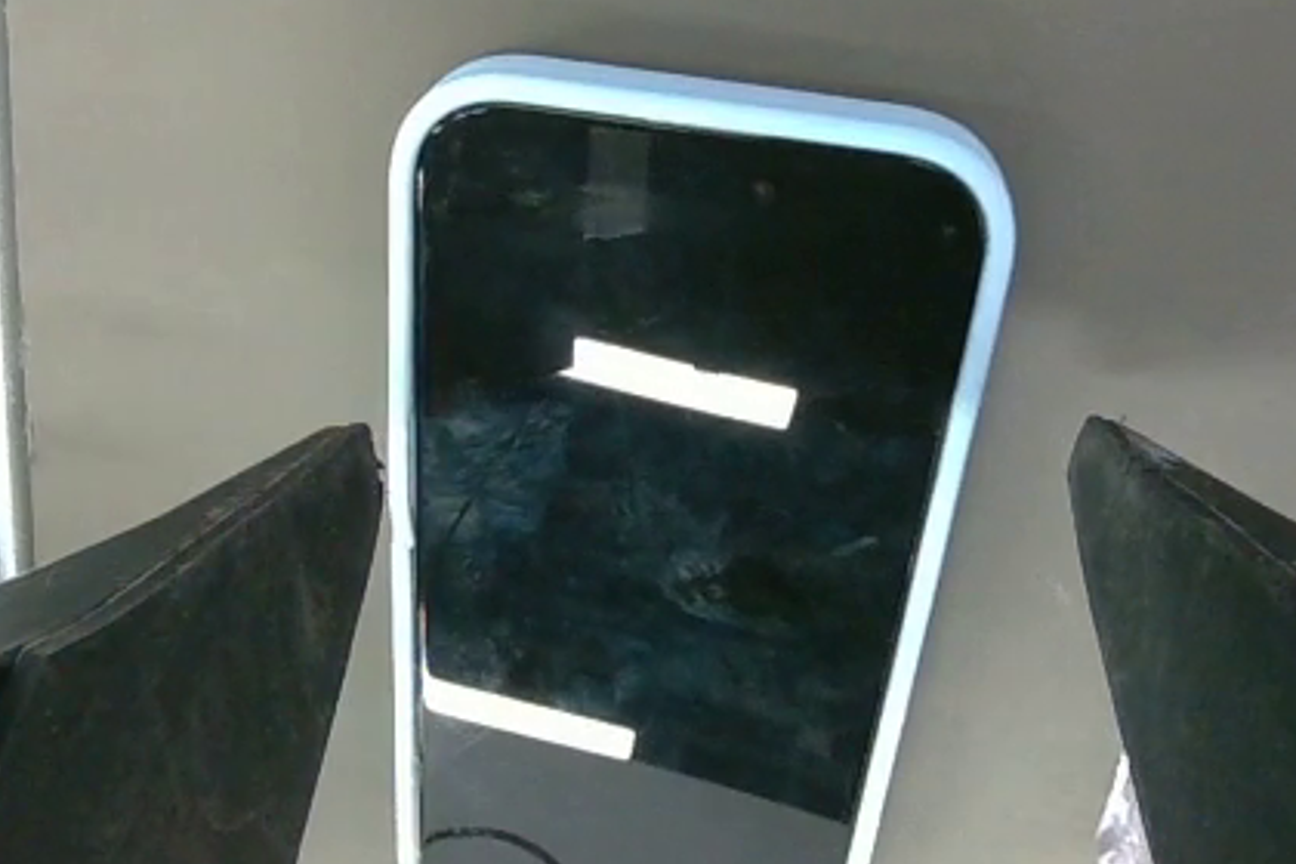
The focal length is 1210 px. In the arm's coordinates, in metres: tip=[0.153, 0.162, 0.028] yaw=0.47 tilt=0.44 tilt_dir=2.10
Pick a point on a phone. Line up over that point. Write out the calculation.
Phone: pixel (698, 310)
Where the gripper would land: (720, 416)
Offset right in the picture ≈ -0.003 m
Offset up in the picture ≈ 0.015 m
Picture right, in the arm's axes = (cos(yaw), sin(yaw)) = (cos(0.47), sin(0.47)) = (0.892, 0.453)
Picture up, in the arm's axes = (-sin(yaw), cos(yaw)) = (-0.453, 0.892)
Move = offset right × picture right + offset up × picture up = -0.003 × (0.892, 0.453) + 0.015 × (-0.453, 0.892) = (-0.009, 0.012) m
New position = tip + move = (0.153, 0.162) + (-0.009, 0.012) = (0.144, 0.174) m
Length of the move = √((-0.009)² + 0.012²) = 0.015 m
Already lined up (within 0.02 m)? 0.015 < 0.02, so yes
